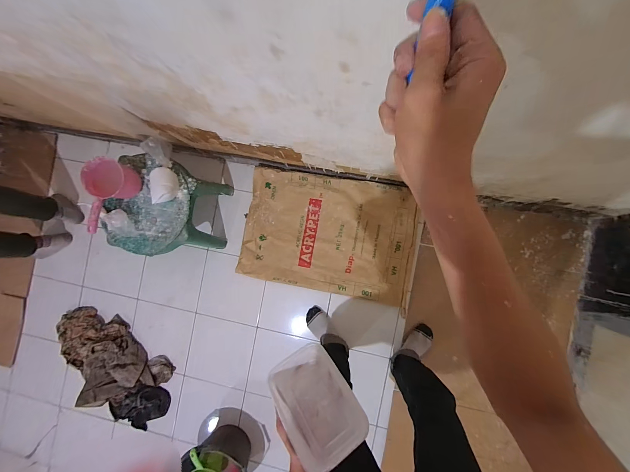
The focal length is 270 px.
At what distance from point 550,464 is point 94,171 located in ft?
4.018

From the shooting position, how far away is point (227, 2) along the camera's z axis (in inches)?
13.81

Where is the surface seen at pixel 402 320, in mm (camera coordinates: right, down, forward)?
(378, 363, 1150)

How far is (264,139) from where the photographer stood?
0.902 m

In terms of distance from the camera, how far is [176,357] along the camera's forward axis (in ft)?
4.215

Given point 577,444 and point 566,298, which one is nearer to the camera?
point 577,444

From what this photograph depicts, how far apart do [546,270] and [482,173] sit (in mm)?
686

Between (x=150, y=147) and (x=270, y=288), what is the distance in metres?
0.745

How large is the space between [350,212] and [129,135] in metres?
1.011

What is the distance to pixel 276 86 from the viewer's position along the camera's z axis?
530mm

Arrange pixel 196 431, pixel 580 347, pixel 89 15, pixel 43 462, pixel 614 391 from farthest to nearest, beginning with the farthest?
1. pixel 43 462
2. pixel 196 431
3. pixel 580 347
4. pixel 614 391
5. pixel 89 15

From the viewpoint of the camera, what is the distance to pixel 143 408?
1.284 meters

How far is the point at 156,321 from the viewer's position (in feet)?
4.230

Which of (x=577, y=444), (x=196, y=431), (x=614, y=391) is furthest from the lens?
(x=196, y=431)

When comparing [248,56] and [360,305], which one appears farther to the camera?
[360,305]

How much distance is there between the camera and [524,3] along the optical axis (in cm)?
27.0

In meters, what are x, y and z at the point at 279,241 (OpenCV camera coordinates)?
(-0.160, 0.025, 1.218)

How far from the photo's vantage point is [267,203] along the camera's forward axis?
1.224 meters

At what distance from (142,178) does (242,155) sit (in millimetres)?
391

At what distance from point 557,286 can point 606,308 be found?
15.3 cm

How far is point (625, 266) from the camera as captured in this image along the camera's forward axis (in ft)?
3.061

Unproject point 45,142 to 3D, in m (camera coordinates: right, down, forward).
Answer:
(-1.315, -0.459, 1.301)

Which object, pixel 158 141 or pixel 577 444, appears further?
pixel 158 141
